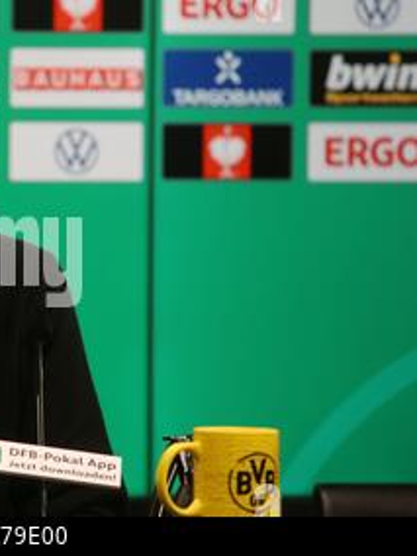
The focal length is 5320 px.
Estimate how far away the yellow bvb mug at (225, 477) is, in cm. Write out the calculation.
Edge pixels: (155, 471), (280, 471)
Real size ≈ 12.5 cm
Apparent size = 280 - 155 = 125 px
Depth = focal length * real size / apparent size = 5320 * 12.5 / 125 = 532.0 cm
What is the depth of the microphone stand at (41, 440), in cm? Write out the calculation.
Edge pixels: (38, 343), (43, 516)
Real size ≈ 17.7 cm
Apparent size = sqrt((43 - 38)^2 + (516 - 343)^2) = 173 px
Depth = focal length * real size / apparent size = 5320 * 17.7 / 173 = 544.3 cm
